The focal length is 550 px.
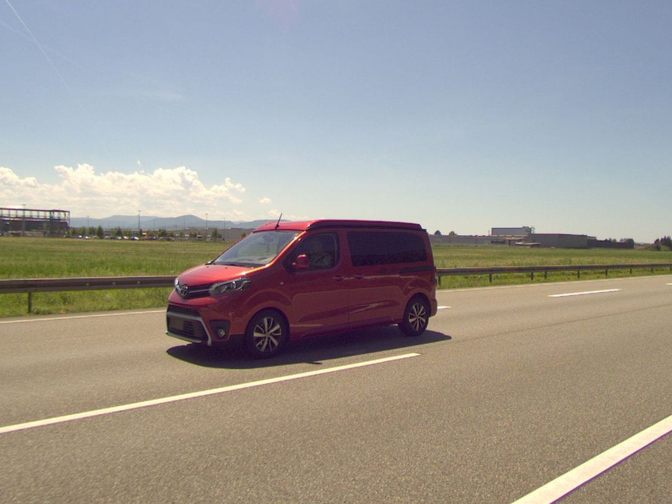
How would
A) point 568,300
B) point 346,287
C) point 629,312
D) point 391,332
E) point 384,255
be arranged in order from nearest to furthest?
point 346,287
point 384,255
point 391,332
point 629,312
point 568,300

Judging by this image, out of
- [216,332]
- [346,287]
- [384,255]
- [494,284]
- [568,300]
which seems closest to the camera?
[216,332]

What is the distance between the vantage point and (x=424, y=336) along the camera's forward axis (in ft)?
30.7

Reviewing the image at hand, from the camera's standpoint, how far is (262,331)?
7510 mm

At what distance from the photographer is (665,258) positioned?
4782 cm

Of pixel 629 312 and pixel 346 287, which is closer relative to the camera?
pixel 346 287

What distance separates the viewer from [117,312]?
12.7m

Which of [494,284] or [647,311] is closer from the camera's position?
[647,311]

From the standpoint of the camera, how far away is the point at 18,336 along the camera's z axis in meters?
8.99

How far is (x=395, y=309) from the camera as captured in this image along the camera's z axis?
9256 mm

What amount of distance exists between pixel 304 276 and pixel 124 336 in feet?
11.3

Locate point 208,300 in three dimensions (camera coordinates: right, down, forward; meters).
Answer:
(-1.90, 0.68, 8.02)

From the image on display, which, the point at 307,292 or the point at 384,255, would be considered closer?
the point at 307,292

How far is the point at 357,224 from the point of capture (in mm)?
8902

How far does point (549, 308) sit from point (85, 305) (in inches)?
474

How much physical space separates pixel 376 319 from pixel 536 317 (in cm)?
502

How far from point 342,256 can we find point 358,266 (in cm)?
37

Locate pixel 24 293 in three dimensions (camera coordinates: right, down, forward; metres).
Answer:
(-8.58, 1.10, 14.74)

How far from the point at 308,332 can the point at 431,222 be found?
362 centimetres

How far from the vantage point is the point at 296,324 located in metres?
7.87

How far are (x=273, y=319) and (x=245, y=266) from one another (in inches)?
39.0

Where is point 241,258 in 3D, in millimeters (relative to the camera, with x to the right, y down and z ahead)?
(-1588, 114, 9072)

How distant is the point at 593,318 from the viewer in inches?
475
